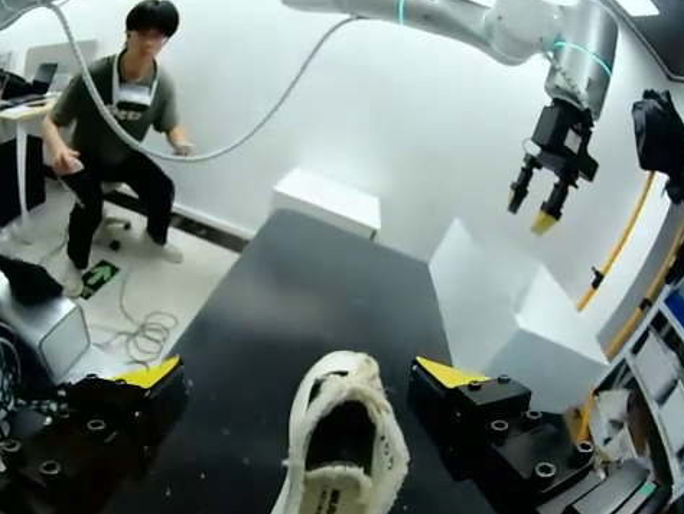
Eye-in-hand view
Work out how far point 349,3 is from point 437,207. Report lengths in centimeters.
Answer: 121.4 cm
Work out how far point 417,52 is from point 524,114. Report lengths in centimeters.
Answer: 61.1 cm
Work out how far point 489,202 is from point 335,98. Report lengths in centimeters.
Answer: 93.5 cm
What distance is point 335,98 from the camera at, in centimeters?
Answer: 132.4 cm
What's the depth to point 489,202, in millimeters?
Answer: 1456 mm
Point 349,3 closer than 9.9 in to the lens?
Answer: Nope
